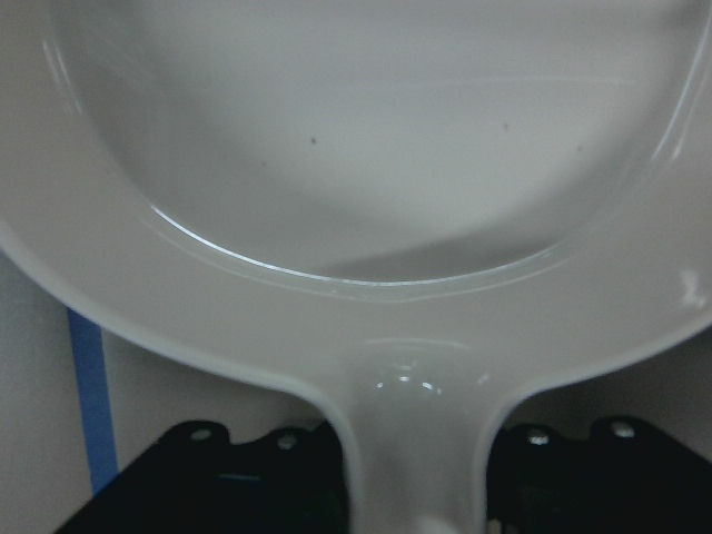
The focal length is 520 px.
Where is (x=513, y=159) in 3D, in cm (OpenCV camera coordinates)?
(4.8, -3.4, 16.9)

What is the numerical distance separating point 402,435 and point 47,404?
0.125m

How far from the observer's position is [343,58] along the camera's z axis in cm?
16.0

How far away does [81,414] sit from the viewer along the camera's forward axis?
17.4 cm

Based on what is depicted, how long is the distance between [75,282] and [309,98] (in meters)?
0.085

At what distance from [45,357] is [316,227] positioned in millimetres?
99

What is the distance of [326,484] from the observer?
0.099m

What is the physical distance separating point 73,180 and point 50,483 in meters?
0.106

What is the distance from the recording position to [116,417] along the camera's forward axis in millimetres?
175

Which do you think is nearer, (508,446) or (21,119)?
(508,446)

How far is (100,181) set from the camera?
153mm

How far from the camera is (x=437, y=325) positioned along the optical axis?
0.498 feet

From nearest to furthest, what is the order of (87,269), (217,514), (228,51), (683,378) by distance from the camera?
(217,514) < (87,269) < (228,51) < (683,378)

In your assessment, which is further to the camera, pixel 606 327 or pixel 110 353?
pixel 110 353

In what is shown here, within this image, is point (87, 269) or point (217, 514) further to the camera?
point (87, 269)

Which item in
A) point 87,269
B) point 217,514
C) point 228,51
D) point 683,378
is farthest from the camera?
point 683,378

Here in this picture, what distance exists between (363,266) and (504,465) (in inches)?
3.28

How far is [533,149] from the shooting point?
0.555 ft

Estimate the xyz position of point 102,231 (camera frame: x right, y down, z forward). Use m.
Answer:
(-0.073, -0.009, 0.144)

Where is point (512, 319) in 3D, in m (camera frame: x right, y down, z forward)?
(0.043, 0.016, 0.153)

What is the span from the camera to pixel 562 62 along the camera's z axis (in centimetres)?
16.6

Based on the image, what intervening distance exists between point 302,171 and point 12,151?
0.254ft

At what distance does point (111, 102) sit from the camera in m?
0.157
